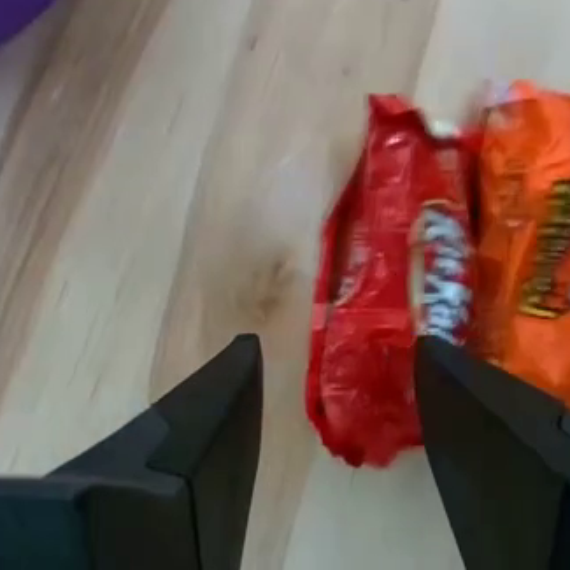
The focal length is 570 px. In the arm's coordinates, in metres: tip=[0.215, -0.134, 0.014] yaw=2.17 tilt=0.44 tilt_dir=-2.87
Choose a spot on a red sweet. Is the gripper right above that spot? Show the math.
Red sweet: at (388, 334)
Going straight down, the gripper lands at: (337, 356)
Error right in the image ≈ 0.010 m
Error up in the image ≈ 0.004 m
Image right, in the arm's axes = (cos(yaw), sin(yaw)) = (cos(2.17), sin(2.17)) = (-0.564, 0.826)
Image up, in the arm's axes = (-sin(yaw), cos(yaw)) = (-0.826, -0.564)
Move = error right × image right + error up × image up = 0.010 × (-0.564, 0.826) + 0.004 × (-0.826, -0.564) = (-0.009, 0.006) m
Goal = tip + move = (0.215, -0.134) + (-0.009, 0.006) = (0.206, -0.128) m
Distance to move = √((-0.009)² + 0.006²) = 0.011 m
Lined up (within 0.02 m)? 0.011 < 0.02, so yes
